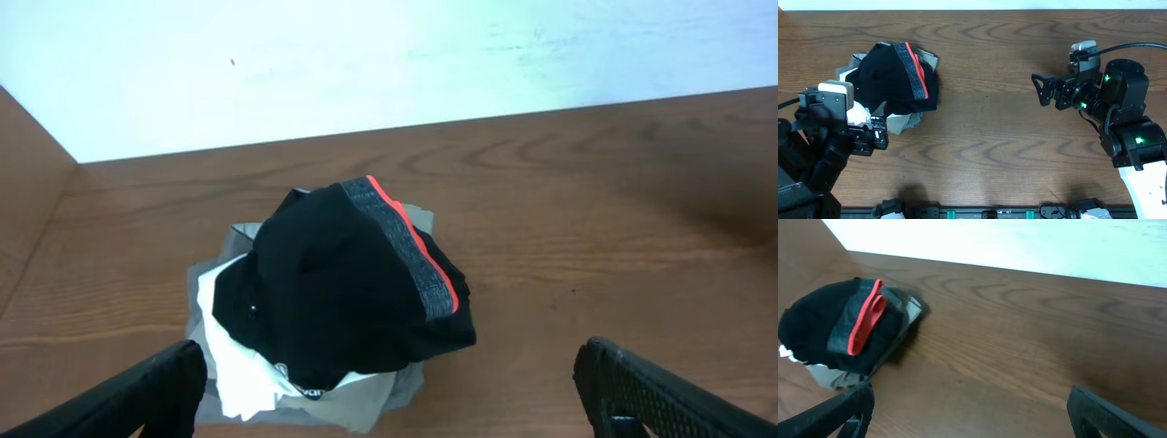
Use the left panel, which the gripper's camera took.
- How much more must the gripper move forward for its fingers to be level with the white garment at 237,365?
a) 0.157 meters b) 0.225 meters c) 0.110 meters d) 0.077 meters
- b) 0.225 meters
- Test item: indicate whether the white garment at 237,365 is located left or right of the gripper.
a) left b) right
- a) left
